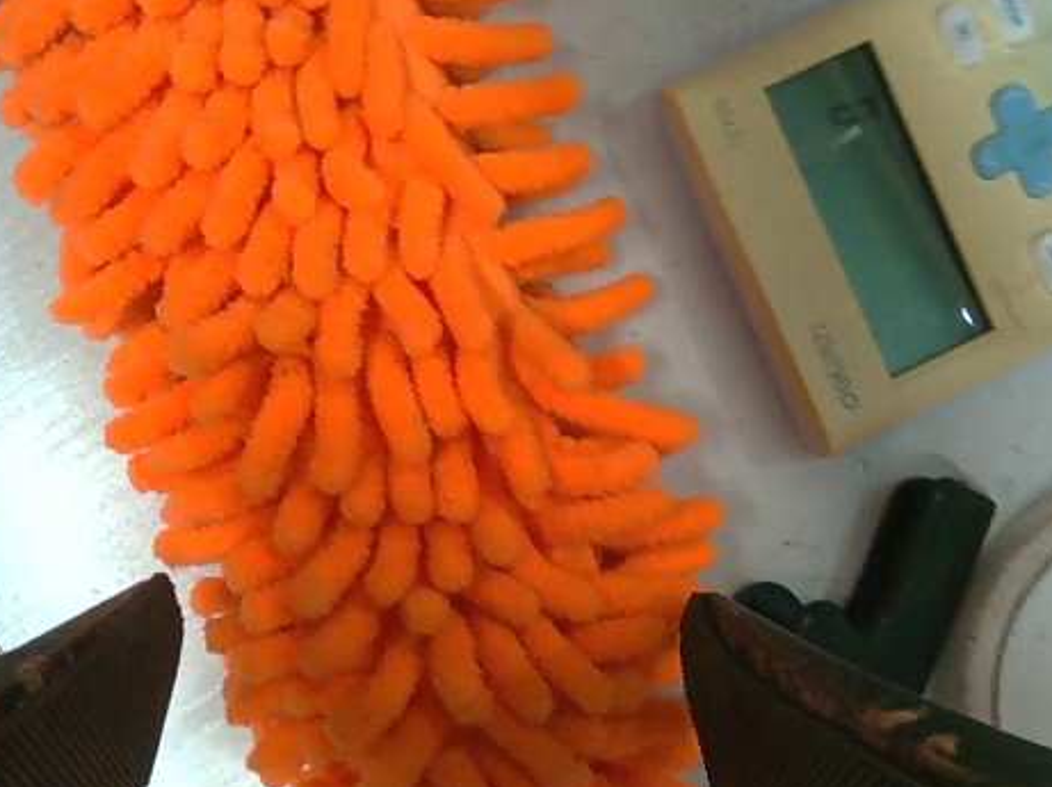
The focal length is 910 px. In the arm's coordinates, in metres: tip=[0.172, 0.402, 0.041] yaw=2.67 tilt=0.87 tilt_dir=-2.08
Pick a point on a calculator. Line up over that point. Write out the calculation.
Calculator: pixel (932, 172)
Spot straight below the gripper: (430, 605)
Offset right in the picture ≈ 0.094 m
Offset up in the picture ≈ 0.080 m
Picture right, in the arm's axes = (cos(yaw), sin(yaw)) = (cos(2.67), sin(2.67)) = (-0.891, 0.454)
Picture up, in the arm's axes = (-sin(yaw), cos(yaw)) = (-0.454, -0.891)
Move = offset right * picture right + offset up * picture up = 0.094 * (-0.891, 0.454) + 0.080 * (-0.454, -0.891) = (-0.120, -0.029) m
Goal = tip + move = (0.172, 0.402) + (-0.120, -0.029) = (0.052, 0.373) m
Length of the move = sqrt((-0.120)^2 + (-0.029)^2) = 0.123 m
Lined up before moving (within 0.02 m)? 0.123 >= 0.02, so no
